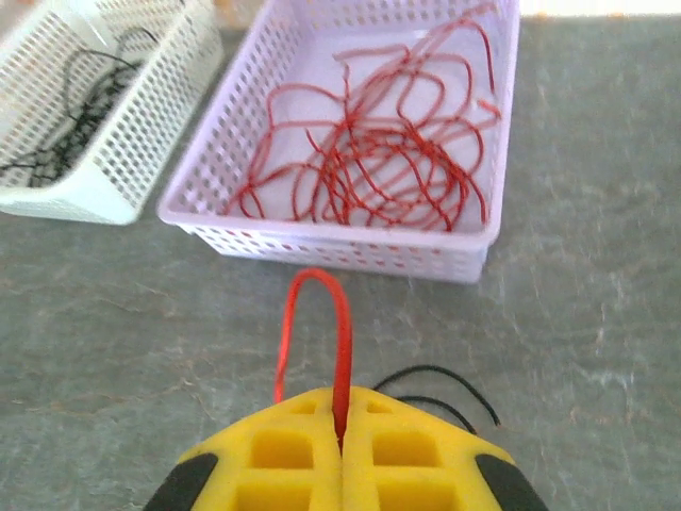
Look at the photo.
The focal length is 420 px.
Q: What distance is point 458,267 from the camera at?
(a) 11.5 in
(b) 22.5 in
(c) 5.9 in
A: a
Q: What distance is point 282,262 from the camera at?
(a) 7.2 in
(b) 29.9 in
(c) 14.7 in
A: c
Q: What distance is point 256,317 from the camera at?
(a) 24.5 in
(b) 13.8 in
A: b
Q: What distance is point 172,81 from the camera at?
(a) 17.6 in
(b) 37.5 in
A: a
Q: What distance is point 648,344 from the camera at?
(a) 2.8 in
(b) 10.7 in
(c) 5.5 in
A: b
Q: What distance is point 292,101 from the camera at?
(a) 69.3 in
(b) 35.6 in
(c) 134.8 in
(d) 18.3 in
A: d
